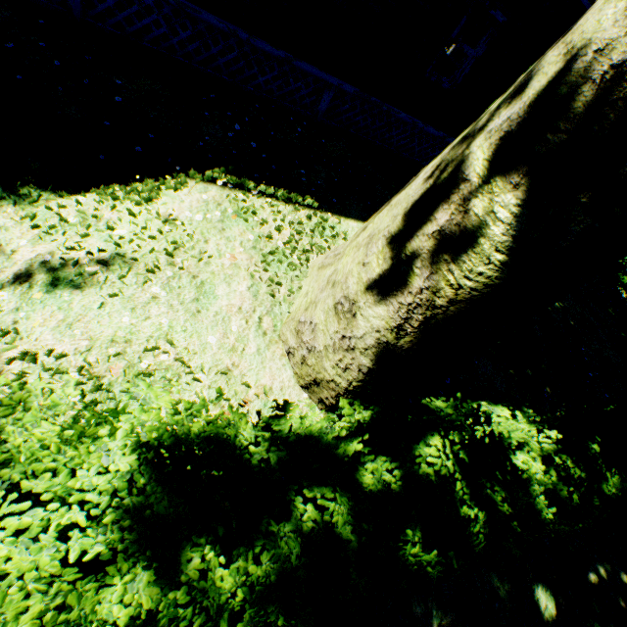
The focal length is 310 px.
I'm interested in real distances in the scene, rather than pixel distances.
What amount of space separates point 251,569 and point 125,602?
1.91ft

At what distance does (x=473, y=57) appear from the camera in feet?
24.6

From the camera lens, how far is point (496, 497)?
2605 mm

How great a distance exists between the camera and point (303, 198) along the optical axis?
17.5 feet

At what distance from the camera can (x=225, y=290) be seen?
3812mm

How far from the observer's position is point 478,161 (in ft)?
8.38

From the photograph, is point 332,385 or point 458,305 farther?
point 332,385

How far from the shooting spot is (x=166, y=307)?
336cm

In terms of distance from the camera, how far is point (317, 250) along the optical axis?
4957 mm

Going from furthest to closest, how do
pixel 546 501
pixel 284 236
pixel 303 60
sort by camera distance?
pixel 303 60
pixel 284 236
pixel 546 501

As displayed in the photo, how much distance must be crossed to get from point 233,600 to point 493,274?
2.70m

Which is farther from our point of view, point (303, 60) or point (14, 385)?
point (303, 60)

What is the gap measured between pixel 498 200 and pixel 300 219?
3246 millimetres

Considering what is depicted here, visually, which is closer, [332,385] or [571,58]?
[571,58]

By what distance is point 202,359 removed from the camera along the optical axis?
10.7 feet

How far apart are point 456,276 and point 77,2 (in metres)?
7.84

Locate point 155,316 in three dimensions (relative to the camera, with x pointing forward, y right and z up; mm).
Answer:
(3260, -1645, -36)

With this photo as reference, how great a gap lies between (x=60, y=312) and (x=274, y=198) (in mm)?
3310

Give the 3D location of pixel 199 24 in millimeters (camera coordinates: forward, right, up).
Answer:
(6070, -2210, 5587)

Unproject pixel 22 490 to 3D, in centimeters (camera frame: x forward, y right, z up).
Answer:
(147, -137, -83)

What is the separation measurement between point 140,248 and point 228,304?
1.15m

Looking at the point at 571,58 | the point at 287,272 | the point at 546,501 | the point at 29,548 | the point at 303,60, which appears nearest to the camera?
the point at 29,548

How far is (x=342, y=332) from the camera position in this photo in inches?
128
